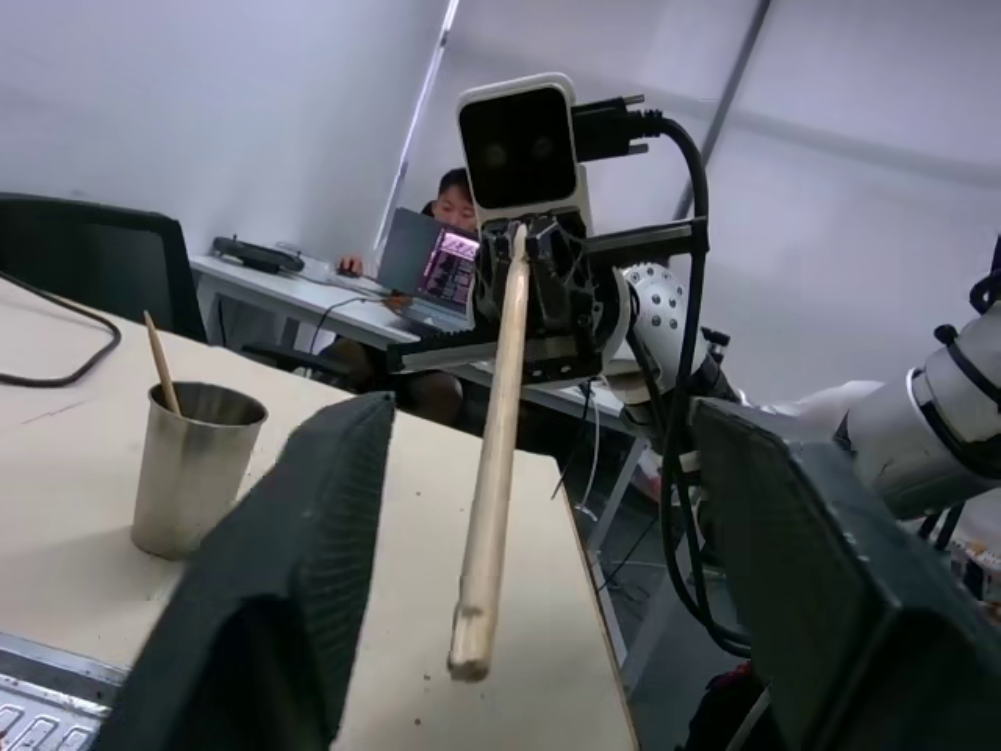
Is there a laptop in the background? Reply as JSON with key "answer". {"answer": "yes"}
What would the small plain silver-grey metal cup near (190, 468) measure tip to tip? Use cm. 9.8
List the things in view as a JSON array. ["metal cup", "wooden sticks", "robot arm", "gripper", "camera", "table", "laptop", "person", "chair", "desk", "cables"]
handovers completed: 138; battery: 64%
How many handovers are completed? 138 handovers
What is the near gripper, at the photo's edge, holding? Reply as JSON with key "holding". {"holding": null}
